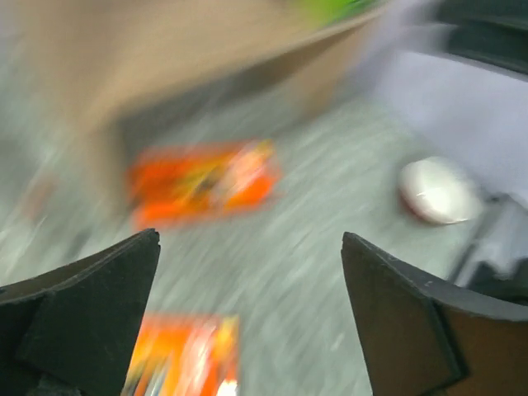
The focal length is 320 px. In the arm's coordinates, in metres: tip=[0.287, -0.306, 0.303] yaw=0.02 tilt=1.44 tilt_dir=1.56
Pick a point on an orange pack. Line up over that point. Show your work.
Orange pack: pixel (211, 181)
Where the gripper would land: (199, 332)
Gap right in the picture ≈ -0.008 m (measured parallel to the ground, though from here the point appears right of the landing spot)
Gap up in the picture ≈ 0.196 m
Picture right, in the arm's axes = (cos(yaw), sin(yaw)) = (cos(0.02), sin(0.02)) = (1.000, 0.020)
Picture up, in the arm's axes = (-sin(yaw), cos(yaw)) = (-0.020, 1.000)
Move = gap right × picture right + gap up × picture up = -0.008 × (1.000, 0.020) + 0.196 × (-0.020, 1.000) = (-0.012, 0.196) m
Target = tip + move = (0.287, -0.306) + (-0.012, 0.196) = (0.275, -0.110) m
Distance to move = √((-0.012)² + 0.196²) = 0.196 m
Lined up already (within 0.02 m)? 0.196 ≥ 0.02, so no
